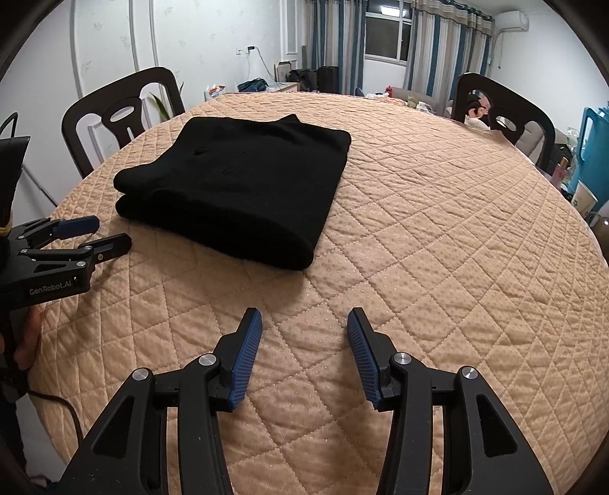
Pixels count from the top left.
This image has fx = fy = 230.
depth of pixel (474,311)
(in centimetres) around 12.1 cm
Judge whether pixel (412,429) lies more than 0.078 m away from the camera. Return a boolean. false
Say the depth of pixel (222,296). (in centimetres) around 13.4 cm
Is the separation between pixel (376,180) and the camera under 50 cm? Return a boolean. true
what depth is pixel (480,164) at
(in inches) around 10.8 in
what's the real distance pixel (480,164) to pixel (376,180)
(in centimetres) around 23.1 cm
